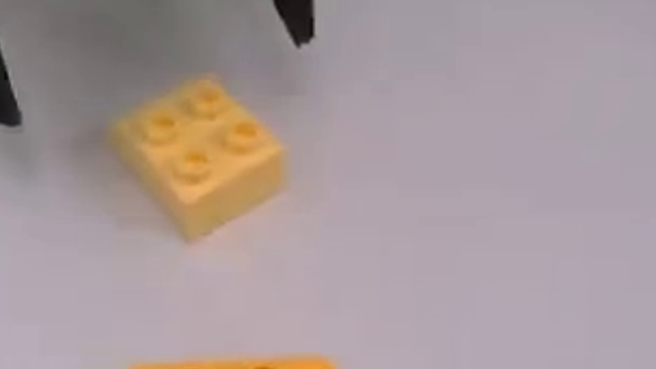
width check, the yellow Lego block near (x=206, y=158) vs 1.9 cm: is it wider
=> yes
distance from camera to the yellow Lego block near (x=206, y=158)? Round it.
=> 23 cm
